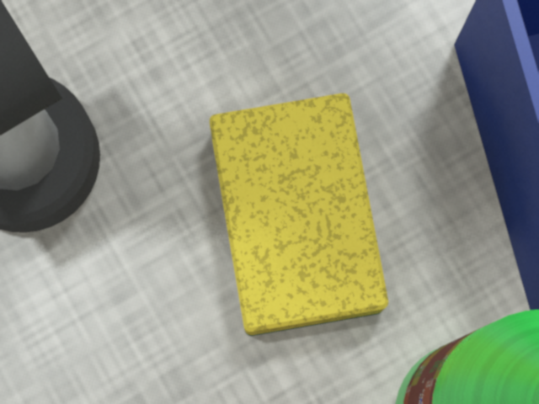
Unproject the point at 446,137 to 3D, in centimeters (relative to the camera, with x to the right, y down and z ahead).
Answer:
(9.5, -3.5, 68.7)

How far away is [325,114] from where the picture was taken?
655 millimetres

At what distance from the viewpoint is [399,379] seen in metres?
0.664

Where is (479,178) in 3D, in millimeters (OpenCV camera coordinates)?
(112, -13, 683)

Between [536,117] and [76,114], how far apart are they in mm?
234

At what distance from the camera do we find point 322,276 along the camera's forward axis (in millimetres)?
640

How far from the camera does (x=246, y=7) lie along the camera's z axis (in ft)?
2.293

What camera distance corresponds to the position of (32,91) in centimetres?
50.8

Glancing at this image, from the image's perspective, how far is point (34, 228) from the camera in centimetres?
66.4

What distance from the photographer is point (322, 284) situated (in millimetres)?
639

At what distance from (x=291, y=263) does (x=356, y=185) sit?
52 millimetres

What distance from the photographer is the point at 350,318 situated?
665 millimetres

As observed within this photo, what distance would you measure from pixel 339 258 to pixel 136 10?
0.181m

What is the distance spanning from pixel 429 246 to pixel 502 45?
0.421 ft

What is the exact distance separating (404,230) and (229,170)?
10.1 cm

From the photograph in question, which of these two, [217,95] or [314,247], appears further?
[217,95]

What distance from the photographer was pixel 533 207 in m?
0.610

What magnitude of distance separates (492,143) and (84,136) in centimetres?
21.0

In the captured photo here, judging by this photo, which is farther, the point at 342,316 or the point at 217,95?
the point at 217,95

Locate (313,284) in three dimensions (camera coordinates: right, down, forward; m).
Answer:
(0.022, 0.042, 0.639)

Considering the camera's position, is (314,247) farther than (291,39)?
No
